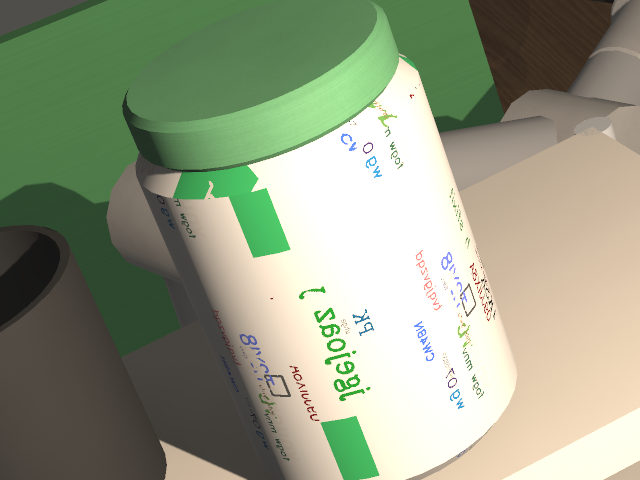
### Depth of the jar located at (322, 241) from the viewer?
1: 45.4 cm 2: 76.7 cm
1

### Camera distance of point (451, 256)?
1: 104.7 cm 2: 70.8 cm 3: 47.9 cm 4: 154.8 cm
3

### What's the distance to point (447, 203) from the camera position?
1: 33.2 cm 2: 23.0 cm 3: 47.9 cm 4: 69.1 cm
3

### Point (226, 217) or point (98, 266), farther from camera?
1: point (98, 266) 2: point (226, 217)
1

